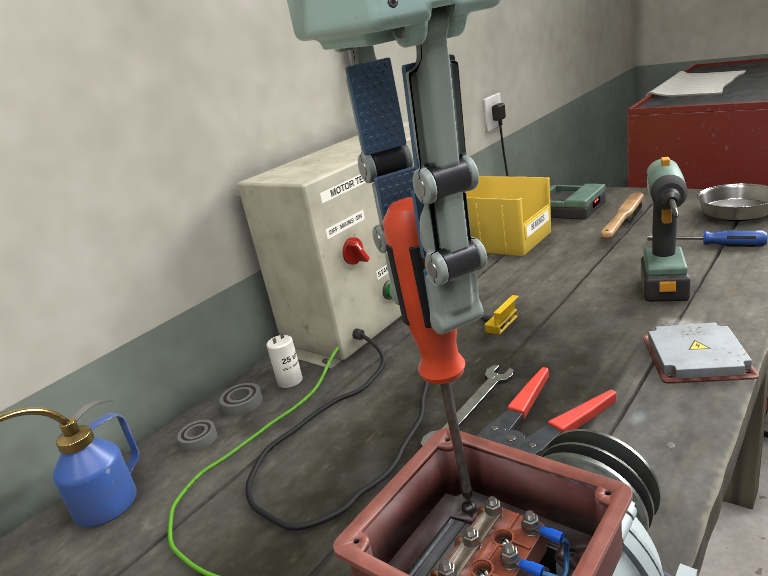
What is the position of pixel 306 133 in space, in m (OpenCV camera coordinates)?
(-0.138, -0.276, 1.089)

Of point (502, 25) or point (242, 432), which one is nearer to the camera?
point (242, 432)

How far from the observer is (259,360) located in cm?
106.8

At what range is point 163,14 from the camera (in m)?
0.85

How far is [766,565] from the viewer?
141.0 centimetres

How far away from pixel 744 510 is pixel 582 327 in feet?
3.25

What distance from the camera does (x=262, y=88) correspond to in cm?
100.1

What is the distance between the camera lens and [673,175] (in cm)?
90.5

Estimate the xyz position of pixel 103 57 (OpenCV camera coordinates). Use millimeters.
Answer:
(-365, -300, 794)

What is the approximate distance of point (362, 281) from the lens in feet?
3.27

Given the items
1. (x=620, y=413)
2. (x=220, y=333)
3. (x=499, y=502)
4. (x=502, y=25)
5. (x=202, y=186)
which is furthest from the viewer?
(x=502, y=25)

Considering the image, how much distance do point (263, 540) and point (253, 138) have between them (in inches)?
24.51

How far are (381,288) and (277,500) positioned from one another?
421mm

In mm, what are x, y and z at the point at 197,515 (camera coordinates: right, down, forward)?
(-222, 271, 725)

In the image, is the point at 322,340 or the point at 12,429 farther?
the point at 322,340

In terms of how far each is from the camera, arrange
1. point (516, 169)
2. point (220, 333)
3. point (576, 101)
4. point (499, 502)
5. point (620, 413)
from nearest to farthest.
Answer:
point (499, 502) → point (620, 413) → point (220, 333) → point (516, 169) → point (576, 101)

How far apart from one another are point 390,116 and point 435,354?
12.7 cm

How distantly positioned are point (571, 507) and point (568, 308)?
0.70 m

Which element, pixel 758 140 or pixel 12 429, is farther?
pixel 758 140

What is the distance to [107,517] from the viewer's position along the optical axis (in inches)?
29.00

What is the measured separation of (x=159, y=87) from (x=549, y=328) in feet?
2.26

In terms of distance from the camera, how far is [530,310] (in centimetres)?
104.2

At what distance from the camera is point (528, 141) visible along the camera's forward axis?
1.77 metres
